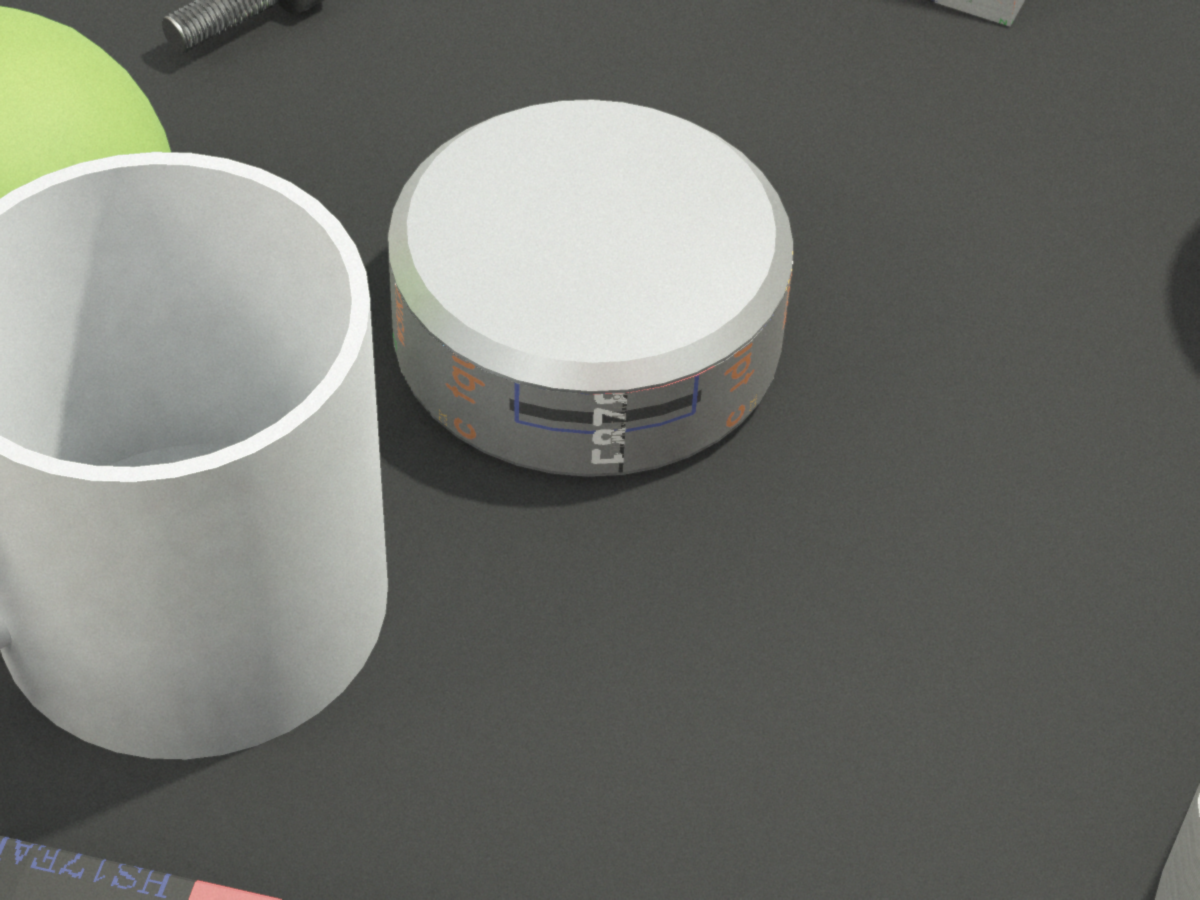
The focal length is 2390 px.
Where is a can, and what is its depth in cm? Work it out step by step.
Pixel: (589, 287)
Opposite edges: (391, 297), (790, 278)
Size in the image = √((790 - 391)² + (297 - 278)²) = 399 px
True size ≈ 8.2 cm
Distance from the camera = focal length · true size / size in the image = 2390 · 8.2 / 399 = 49.1 cm
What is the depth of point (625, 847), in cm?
44.5
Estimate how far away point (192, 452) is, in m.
0.50
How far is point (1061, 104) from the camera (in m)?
0.58
